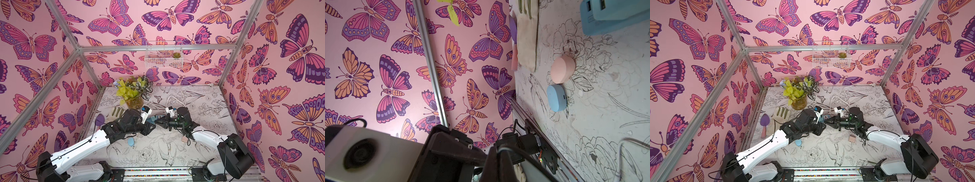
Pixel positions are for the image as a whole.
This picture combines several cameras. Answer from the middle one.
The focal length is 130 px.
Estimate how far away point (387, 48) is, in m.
0.589
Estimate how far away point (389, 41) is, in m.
0.585
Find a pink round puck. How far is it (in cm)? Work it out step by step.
Pixel: (562, 69)
Endpoints: (552, 64), (572, 74)
Size in pixels = √((572 - 552)² + (74 - 64)²) = 22 px
Actual size ≈ 4.3 cm
Depth = focal length × actual size / size in pixels = 130 × 4.3 / 22 = 25.4 cm
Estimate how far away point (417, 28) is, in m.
0.591
